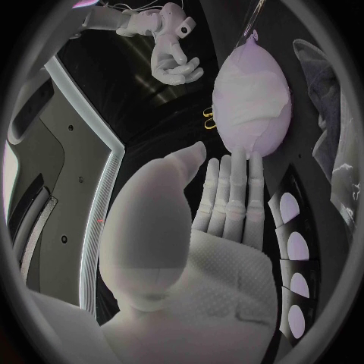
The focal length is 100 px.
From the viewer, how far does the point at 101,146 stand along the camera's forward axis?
3.836 ft

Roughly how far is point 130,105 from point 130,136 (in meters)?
0.453

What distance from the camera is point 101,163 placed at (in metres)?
1.175

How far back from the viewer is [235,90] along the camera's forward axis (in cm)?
11.5

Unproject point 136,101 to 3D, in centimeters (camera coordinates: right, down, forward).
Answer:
(-58.7, -81.4, 105.3)

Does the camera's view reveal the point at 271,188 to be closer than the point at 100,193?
Yes

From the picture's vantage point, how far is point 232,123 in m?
0.142

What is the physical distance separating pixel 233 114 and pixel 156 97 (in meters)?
1.236

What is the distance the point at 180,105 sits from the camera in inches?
44.59

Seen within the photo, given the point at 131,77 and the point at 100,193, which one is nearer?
the point at 131,77

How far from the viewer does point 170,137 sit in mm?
1104

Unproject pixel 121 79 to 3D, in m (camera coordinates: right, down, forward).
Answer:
(-0.700, -0.945, 0.819)

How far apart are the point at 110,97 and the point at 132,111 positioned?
36.1 cm

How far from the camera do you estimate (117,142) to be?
144.1 centimetres

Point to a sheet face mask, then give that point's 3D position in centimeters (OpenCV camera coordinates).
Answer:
(245, 102), at (8.7, -9.0, 11.2)

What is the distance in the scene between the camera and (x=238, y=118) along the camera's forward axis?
0.131m

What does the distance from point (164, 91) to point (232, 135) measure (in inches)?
46.99

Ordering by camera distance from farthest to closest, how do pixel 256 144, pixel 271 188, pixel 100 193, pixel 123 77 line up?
pixel 100 193
pixel 123 77
pixel 271 188
pixel 256 144
